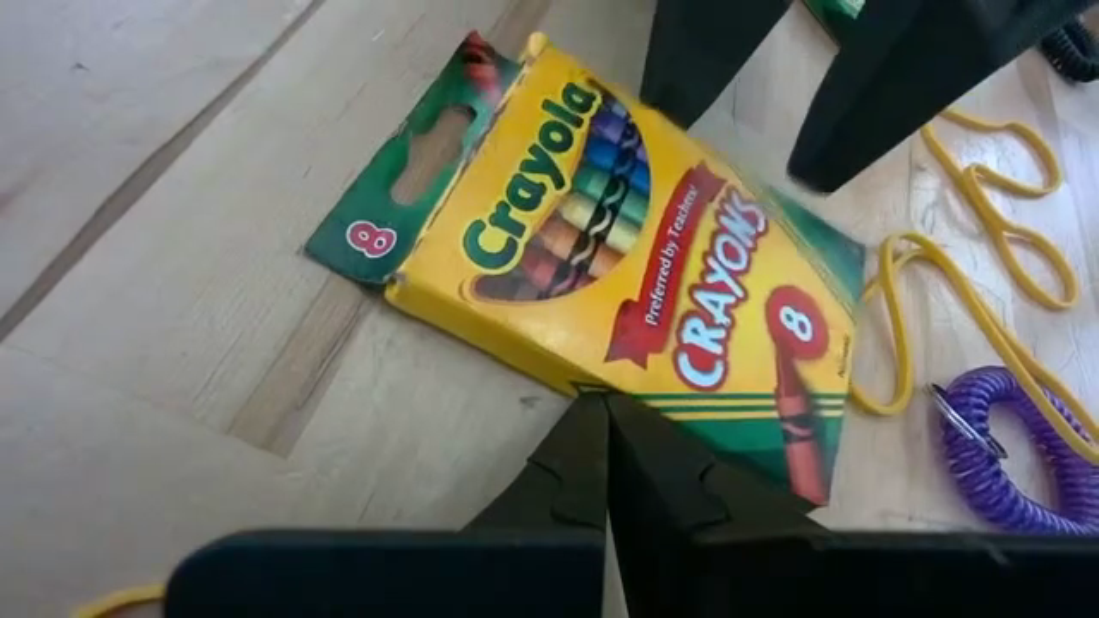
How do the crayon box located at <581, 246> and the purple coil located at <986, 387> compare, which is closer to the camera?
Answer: It's the crayon box.
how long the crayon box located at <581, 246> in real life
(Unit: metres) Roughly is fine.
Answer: Somewhere around 0.11 metres.
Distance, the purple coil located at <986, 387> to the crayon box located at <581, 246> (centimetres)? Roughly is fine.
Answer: Around 13 centimetres, point to point.
